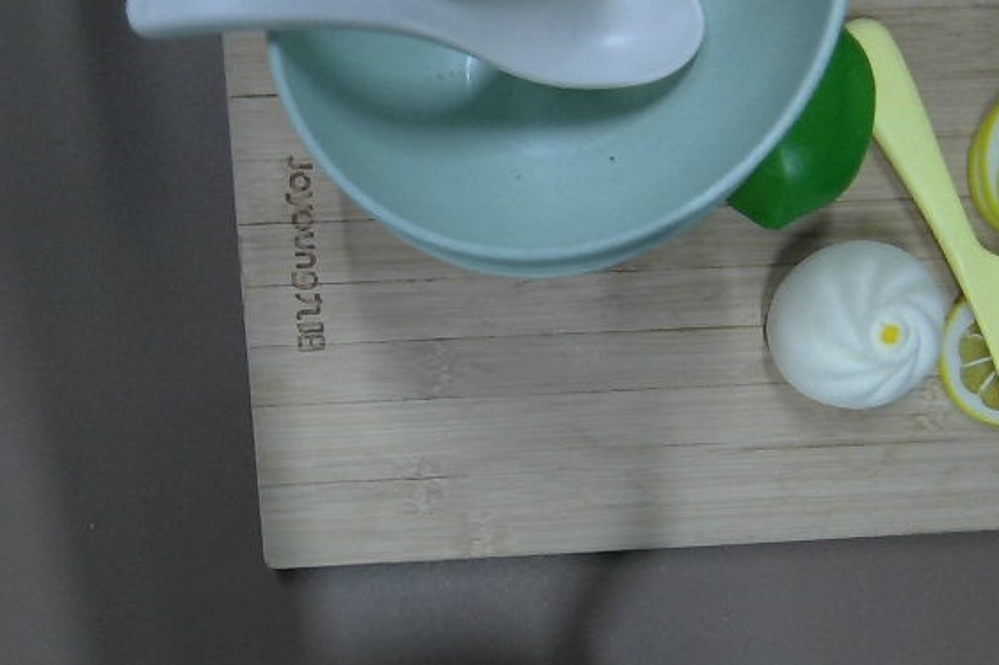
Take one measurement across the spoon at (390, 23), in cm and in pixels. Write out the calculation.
Physical span ≈ 15.0 cm
Opposite edges: (130, 22), (702, 25)
Apparent span = √((702 - 130)² + (25 - 22)²) = 572 px
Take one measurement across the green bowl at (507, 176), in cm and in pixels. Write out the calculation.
Physical span ≈ 11.8 cm
Opposite edges: (287, 107), (802, 107)
Apparent span = 802 - 287 = 515 px
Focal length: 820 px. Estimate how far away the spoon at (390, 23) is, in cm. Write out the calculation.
Distance = focal length · physical span / apparent span = 820 · 15.0 / 572 = 21.5 cm
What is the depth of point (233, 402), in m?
0.317
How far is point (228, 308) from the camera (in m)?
0.312
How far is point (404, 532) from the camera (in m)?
0.315
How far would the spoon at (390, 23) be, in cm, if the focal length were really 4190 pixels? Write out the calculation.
Distance = focal length · physical span / apparent span = 4190 · 15.0 / 572 = 109.9 cm
